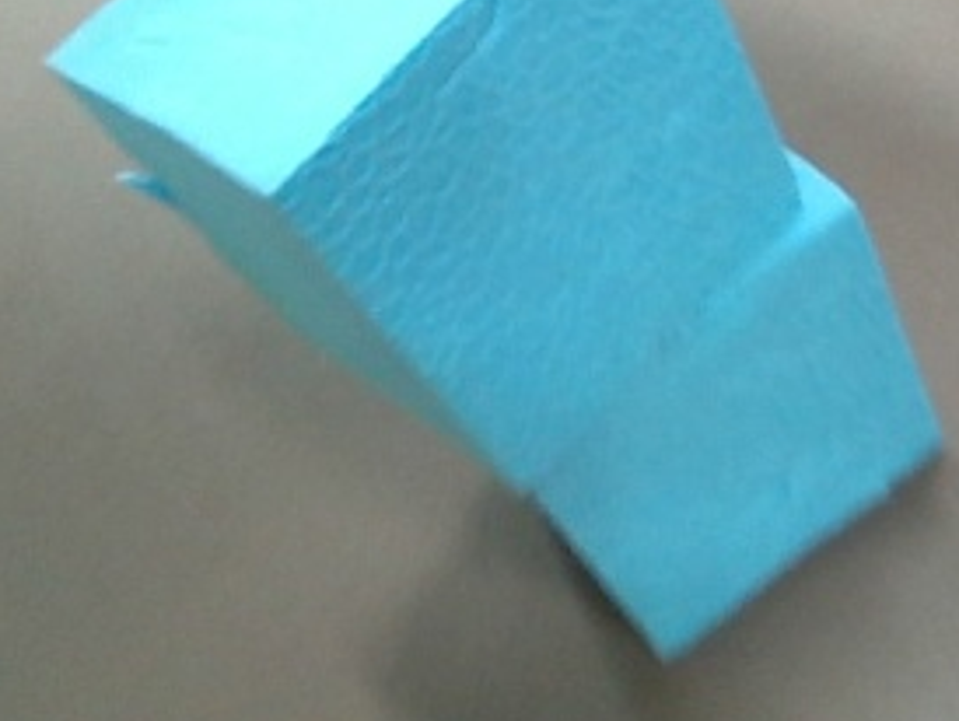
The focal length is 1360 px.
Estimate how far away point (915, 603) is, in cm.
21.9
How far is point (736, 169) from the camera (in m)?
0.18
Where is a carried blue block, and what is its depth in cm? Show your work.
Position in the image: (775, 425)
Endpoints: (575, 548), (887, 288)
Span in pixels = √((887 − 575)² + (548 − 288)²) = 406 px
Physical span ≈ 6.1 cm
Distance = focal length × physical span ÷ span in pixels = 1360 × 6.1 ÷ 406 = 20.4 cm
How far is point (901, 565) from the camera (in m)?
0.23
